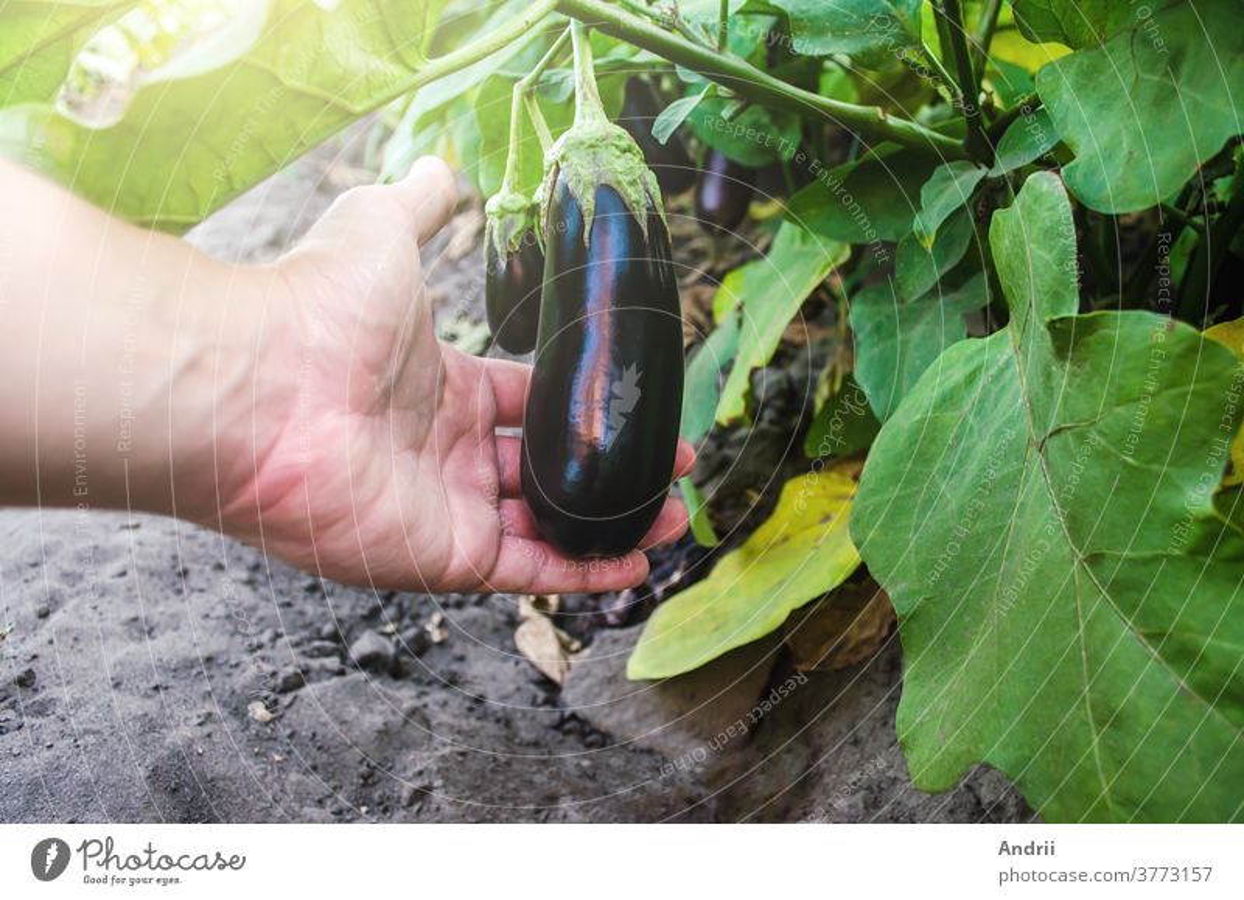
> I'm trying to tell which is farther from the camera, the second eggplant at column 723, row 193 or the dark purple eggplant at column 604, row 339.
The second eggplant
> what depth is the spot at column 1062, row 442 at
About 55.0cm
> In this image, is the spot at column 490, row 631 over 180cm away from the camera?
No
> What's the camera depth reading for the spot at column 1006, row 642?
About 56.6cm
